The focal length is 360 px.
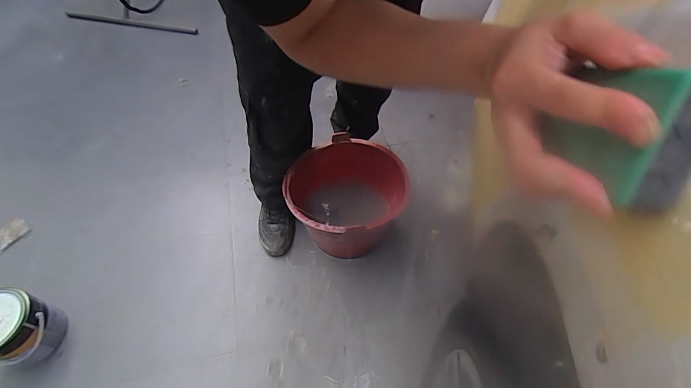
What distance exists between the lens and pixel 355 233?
1.111 metres

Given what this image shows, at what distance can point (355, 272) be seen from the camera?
1.110 m

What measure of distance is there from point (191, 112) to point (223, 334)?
104.2 cm

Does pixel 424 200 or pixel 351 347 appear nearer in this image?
pixel 351 347

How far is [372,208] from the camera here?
110.8 cm

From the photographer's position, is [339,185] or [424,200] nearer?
[339,185]

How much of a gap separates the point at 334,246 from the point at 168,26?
142.7 centimetres

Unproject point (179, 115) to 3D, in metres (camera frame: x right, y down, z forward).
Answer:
(-0.751, -0.357, 1.639)

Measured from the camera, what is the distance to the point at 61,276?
1.041 meters

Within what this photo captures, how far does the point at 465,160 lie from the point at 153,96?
137.8 centimetres

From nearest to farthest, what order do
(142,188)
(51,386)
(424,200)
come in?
1. (51,386)
2. (424,200)
3. (142,188)

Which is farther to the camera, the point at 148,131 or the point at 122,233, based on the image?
the point at 148,131

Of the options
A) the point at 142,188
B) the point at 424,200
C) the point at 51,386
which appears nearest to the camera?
the point at 51,386

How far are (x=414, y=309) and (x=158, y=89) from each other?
4.763 feet

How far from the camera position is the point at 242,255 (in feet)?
3.690

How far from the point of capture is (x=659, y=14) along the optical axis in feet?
0.755

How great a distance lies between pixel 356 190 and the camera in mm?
1121

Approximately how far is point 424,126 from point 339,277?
67.5 centimetres

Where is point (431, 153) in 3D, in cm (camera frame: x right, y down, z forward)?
(32.0, -14.9, 134.4)

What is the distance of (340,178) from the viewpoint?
1125 mm

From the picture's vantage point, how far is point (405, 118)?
54.70 inches

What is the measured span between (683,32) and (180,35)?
1.949m

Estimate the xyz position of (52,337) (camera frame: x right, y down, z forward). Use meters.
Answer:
(-0.757, 0.370, 0.935)
